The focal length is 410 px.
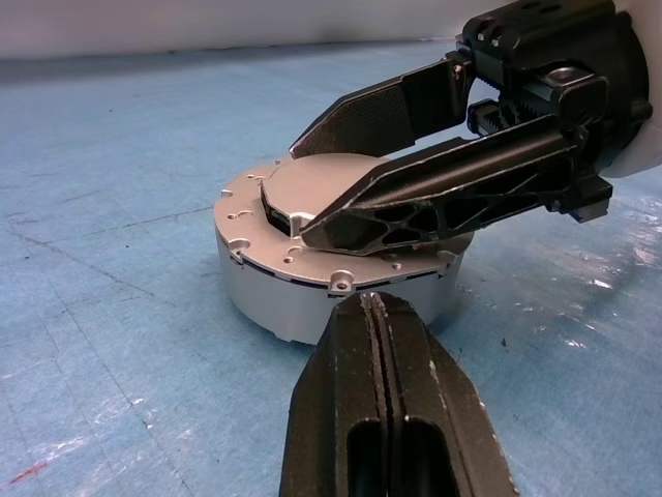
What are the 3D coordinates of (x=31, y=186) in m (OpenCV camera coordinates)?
(-0.170, -0.038, 0.225)

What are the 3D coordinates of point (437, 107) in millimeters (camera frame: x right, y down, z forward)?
(41, -58, 158)

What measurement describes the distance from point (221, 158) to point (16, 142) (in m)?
0.14

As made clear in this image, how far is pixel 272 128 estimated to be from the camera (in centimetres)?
32.9

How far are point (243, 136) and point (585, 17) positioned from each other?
248mm

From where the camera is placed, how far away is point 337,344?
0.07m

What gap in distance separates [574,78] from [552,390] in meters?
0.10

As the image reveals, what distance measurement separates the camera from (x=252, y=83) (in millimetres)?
439

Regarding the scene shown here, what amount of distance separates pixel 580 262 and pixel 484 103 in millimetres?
96

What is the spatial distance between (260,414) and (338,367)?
63mm

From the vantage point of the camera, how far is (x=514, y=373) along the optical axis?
5.45 inches

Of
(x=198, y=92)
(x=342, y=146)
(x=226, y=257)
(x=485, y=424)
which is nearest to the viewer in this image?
(x=485, y=424)

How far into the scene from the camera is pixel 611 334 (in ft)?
0.52

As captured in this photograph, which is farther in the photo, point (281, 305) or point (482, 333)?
point (482, 333)

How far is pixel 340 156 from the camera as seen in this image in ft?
0.51

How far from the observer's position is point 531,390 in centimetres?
13.2

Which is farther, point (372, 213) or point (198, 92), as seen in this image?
point (198, 92)

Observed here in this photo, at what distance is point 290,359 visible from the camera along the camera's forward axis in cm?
13.8

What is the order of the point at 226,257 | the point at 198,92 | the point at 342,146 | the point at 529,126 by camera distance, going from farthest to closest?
the point at 198,92
the point at 342,146
the point at 226,257
the point at 529,126

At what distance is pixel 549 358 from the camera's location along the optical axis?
14.5 centimetres

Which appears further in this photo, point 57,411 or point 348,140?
point 348,140

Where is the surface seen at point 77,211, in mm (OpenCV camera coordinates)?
(-132, -22, 207)

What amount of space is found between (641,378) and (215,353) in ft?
0.49
